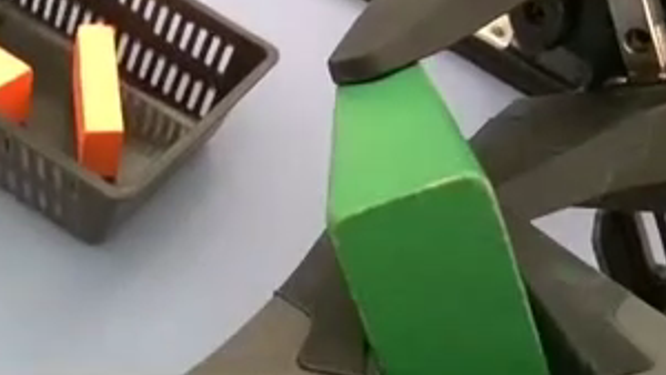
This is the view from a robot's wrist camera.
Seen from the camera, of pixel (103, 365) and pixel (473, 58) the further one is pixel (473, 58).
Looking through the camera, pixel (34, 353) is about 10 in away.
Pixel (65, 342) is at a depth of 10 in.
Looking through the camera, pixel (209, 300) is about 11 in away.
